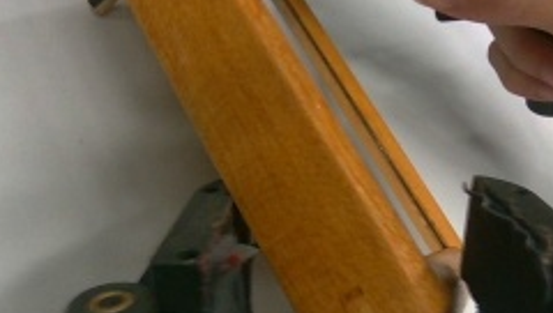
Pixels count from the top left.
Which of point 56,215 and point 321,127 is at the greater distance from the camera?
[1] point 56,215 [2] point 321,127
1
Is point 38,291 nearer to the camera than point 102,164, or the other way round?
[1] point 38,291 [2] point 102,164
1
Based on this photo, what's the distance between point 183,74 and point 102,164?
[1] 3.7 inches [2] 2.3 inches [3] 1.5 inches [4] 5.8 inches
2
Compare the depth of point 183,74 and point 141,79; which is closer to the camera?
[1] point 141,79 [2] point 183,74
2
Range to point 261,58?
[1] 10.9 inches [2] 17.2 inches [3] 6.9 inches [4] 4.4 inches
4
How far would I have to move to get from point 141,79 to point 56,215 in a straight line?
[1] 2.4 inches [2] 1.3 inches
1
